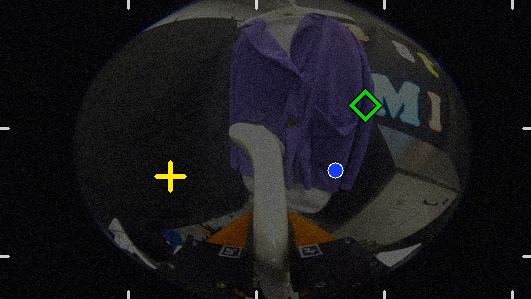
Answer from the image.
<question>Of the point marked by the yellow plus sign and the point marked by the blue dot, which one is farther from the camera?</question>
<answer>the point marked by the yellow plus sign</answer>
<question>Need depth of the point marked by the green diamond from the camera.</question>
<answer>23.2 centimeters</answer>
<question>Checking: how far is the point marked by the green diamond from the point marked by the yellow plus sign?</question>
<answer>108.0 centimeters</answer>
